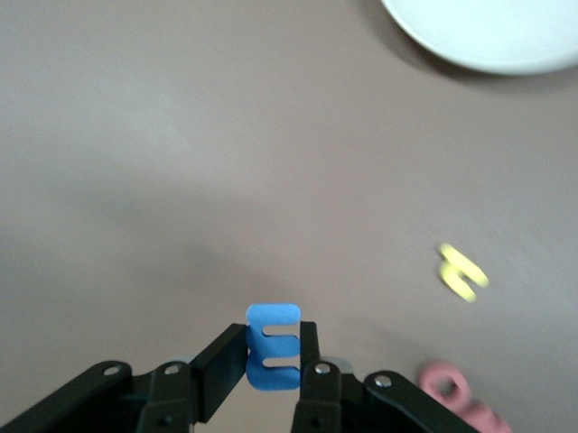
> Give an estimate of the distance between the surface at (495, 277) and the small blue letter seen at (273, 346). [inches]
approximately 7.5 in
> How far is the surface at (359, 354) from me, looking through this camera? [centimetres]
approximately 26.9 cm
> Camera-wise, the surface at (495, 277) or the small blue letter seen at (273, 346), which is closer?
the small blue letter seen at (273, 346)
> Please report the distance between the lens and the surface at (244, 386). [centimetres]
approximately 28.0 cm
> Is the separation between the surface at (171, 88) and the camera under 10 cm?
no
